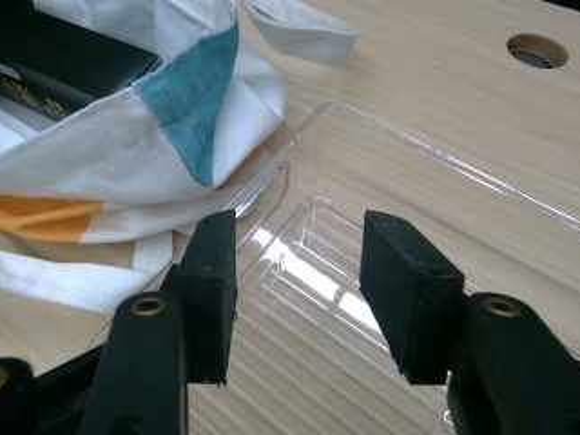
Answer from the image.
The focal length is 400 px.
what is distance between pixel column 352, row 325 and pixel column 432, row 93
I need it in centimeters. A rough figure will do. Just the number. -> 20
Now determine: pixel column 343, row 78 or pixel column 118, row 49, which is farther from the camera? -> pixel column 343, row 78
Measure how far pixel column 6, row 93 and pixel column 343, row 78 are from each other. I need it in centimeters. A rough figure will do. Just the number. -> 26
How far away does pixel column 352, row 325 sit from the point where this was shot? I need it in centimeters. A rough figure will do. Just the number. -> 21
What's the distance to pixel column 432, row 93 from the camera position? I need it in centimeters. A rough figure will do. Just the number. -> 32
